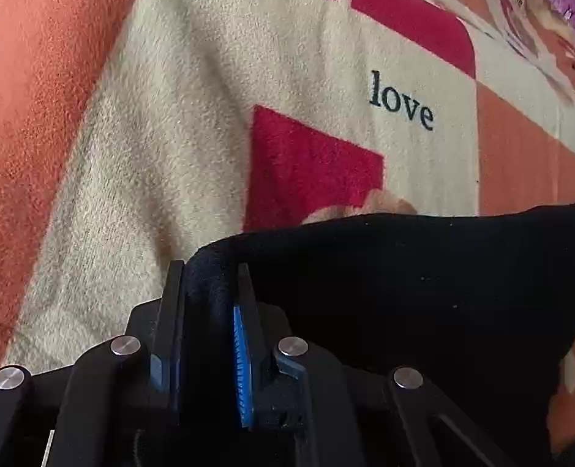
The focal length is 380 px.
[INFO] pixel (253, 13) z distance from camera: 21 cm
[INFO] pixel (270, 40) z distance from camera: 21 cm
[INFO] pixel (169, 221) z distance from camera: 17 cm
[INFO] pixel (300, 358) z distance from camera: 8 cm
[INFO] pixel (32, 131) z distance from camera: 15 cm
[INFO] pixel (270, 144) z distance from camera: 20 cm
